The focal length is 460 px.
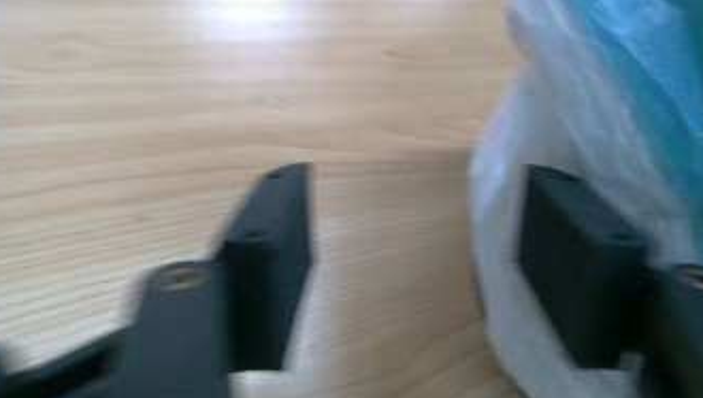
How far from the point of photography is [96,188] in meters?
0.185

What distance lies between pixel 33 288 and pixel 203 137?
85mm

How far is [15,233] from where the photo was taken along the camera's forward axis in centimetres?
16.9

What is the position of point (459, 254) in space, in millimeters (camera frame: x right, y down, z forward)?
(49, 25, 207)

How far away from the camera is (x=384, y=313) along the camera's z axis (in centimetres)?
18.3

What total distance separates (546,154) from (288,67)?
162 millimetres

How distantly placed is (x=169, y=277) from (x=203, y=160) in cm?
13.4

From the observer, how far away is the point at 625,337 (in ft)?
0.250

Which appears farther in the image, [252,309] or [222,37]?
[222,37]

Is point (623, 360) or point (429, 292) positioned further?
point (429, 292)

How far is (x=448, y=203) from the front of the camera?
22.2 centimetres

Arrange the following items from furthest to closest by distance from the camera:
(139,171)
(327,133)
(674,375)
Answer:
(327,133) → (139,171) → (674,375)

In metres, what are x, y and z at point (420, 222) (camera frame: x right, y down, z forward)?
(0.032, 0.011, 0.212)

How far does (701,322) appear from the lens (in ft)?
0.195

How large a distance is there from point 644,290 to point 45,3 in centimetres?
26.9

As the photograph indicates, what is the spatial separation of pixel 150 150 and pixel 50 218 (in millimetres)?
45

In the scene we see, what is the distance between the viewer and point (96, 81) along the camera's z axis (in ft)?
0.695

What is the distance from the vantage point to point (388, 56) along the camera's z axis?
0.888ft

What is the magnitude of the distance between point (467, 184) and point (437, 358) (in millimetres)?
92

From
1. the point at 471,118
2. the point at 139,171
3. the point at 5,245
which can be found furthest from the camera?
the point at 471,118

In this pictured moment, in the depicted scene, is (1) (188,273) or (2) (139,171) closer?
(1) (188,273)

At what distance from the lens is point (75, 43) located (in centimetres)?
22.1

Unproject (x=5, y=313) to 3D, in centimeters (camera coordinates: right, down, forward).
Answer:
(-11.0, 3.7, 15.5)
